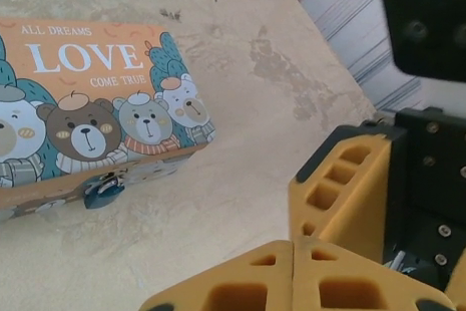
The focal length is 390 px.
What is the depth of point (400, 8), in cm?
14.0
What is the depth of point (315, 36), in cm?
73.1
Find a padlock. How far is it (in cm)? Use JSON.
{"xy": [102, 193], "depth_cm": 31.0}
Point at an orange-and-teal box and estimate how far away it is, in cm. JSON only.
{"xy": [81, 89], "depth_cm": 29.1}
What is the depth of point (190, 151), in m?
0.346
